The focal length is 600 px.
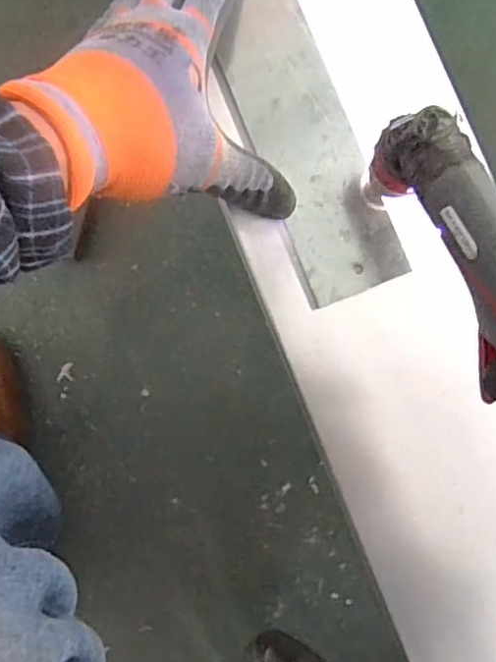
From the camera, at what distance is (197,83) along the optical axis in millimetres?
292

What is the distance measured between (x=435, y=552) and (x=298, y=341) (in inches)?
5.49

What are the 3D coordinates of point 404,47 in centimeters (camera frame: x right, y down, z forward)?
(9.2, -16.7, 35.1)

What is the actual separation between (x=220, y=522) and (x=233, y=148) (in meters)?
0.383

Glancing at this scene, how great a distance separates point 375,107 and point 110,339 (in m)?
0.341

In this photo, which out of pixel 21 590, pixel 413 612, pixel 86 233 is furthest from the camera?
pixel 86 233

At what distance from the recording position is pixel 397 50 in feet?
1.152

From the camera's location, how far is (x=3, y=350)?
567 millimetres

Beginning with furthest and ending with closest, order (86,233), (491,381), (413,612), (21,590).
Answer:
(86,233), (413,612), (491,381), (21,590)

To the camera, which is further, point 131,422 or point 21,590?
point 131,422

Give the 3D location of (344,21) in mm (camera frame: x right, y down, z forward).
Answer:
(57, -184, 352)

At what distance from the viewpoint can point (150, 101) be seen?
271 mm

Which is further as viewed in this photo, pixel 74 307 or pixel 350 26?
pixel 74 307

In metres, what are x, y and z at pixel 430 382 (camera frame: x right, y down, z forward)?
(0.103, 0.029, 0.346)

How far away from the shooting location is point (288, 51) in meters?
0.351

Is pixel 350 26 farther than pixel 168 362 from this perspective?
No

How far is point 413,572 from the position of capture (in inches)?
13.55

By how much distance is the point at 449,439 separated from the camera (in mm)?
343

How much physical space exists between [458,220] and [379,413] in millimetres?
129

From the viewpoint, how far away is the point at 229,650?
57.4cm

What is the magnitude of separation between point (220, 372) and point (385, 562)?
0.895 ft

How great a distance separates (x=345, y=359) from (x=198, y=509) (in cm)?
29.3

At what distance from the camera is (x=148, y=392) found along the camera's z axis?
0.580 meters
